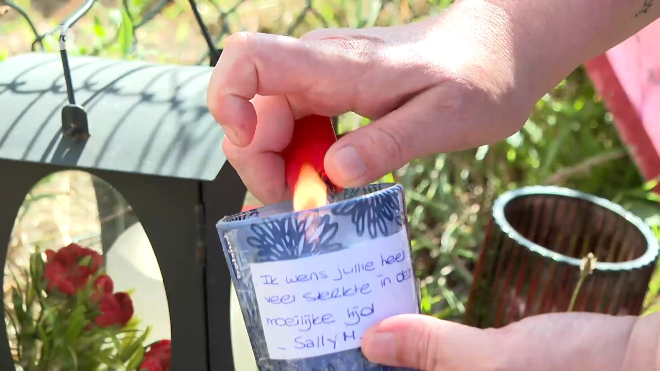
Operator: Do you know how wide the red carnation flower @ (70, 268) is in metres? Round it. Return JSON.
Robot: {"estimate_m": 0.03}
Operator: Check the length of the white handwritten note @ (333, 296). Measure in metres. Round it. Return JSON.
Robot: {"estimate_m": 0.06}
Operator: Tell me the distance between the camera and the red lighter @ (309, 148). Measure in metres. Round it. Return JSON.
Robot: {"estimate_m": 0.38}
